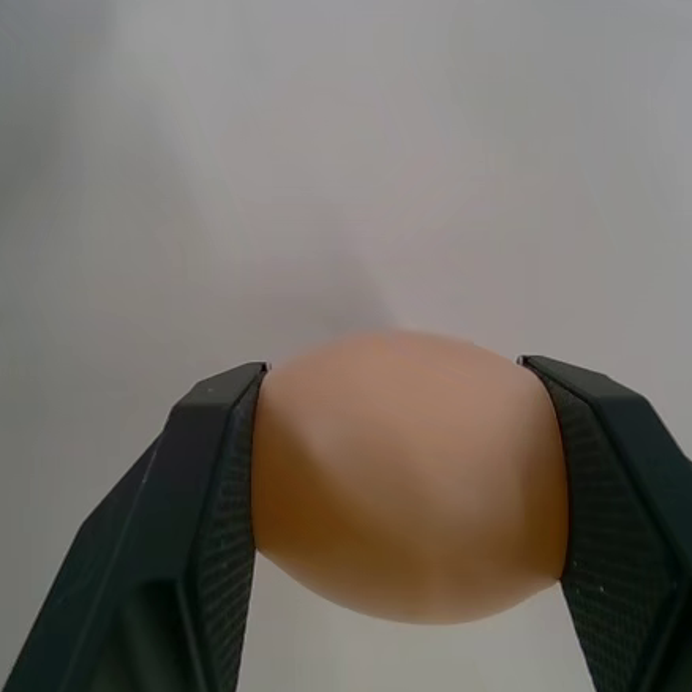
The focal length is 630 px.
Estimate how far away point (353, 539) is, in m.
0.08
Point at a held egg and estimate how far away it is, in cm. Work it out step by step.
Position in the image: (408, 474)
Opposite edges: (409, 332), (409, 621)
Size in the image = 621 - 332 = 289 px
Physical size: about 3.8 cm
Depth = focal length * physical size / size in the image = 630 * 3.8 / 289 = 8.3 cm
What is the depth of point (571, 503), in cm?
7.8
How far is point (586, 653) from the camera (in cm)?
7.3
